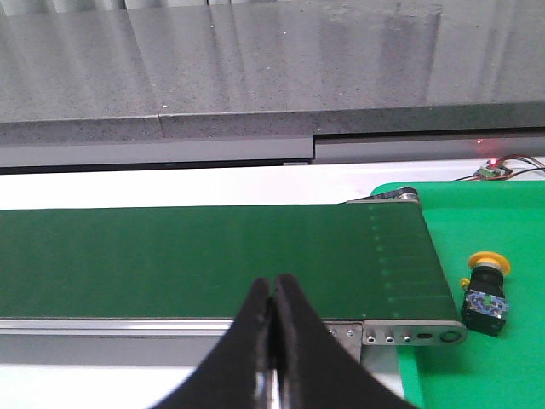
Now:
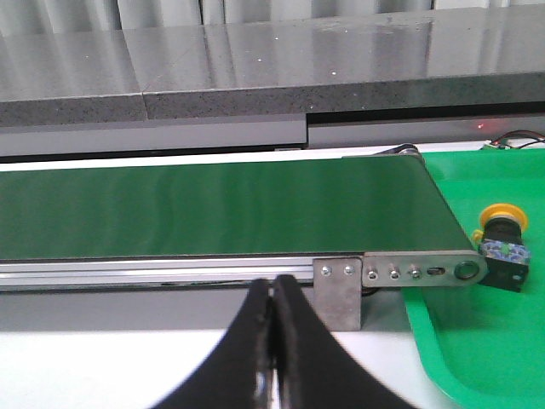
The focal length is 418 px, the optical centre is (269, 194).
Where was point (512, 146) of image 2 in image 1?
[509, 169]
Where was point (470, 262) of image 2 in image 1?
[453, 330]
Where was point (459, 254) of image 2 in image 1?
[444, 325]
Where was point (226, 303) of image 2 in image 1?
hidden
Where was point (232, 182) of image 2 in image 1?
[247, 229]
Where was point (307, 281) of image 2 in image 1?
hidden
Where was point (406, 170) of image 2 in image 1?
[404, 221]
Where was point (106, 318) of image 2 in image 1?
[143, 353]
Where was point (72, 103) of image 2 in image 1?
[92, 123]
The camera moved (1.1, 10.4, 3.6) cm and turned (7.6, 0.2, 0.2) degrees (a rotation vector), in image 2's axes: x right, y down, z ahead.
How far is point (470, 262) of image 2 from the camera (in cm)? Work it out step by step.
Match in image 1: (453, 330)
Lens distortion: small
With the camera's turn undone = (453, 330) rotated by (-7.6, -0.2, -0.2) degrees = (462, 394)
Shift in y = 394 - 262 = 132 px
Pixels from centre = 394 - 194 = 200 px
Depth = (focal length * move down - pixels from centre * move ahead) / shift = (418 * 10.4 - 200 * 3.6) / 132 = (4347.2 - 720) / 132 = 3627.2 / 132 = 27.5 cm
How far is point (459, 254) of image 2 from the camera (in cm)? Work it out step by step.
Match in image 1: (444, 325)
Lens distortion: small
With the camera's turn undone = (444, 325) rotated by (-7.6, -0.2, -0.2) degrees = (452, 388)
Shift in y = 388 - 254 = 134 px
Pixels from centre = 388 - 194 = 194 px
Depth = (focal length * move down - pixels from centre * move ahead) / shift = (418 * 10.4 - 194 * 3.6) / 134 = (4347.2 - 698.4) / 134 = 3648.8 / 134 = 27.2 cm
